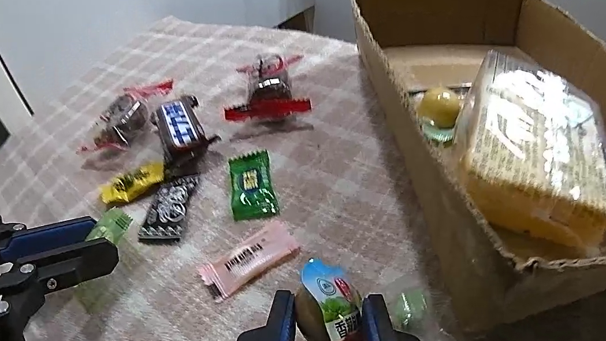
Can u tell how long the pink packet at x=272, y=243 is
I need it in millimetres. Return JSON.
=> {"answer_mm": 47}
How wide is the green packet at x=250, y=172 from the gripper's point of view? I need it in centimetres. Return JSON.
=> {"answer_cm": 2.2}
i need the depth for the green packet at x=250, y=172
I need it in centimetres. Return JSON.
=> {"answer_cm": 19.8}
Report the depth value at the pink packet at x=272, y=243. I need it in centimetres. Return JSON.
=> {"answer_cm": 17.0}
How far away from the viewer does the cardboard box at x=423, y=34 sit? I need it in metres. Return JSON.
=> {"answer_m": 0.270}
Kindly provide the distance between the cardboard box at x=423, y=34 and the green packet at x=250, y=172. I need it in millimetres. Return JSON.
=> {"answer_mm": 195}
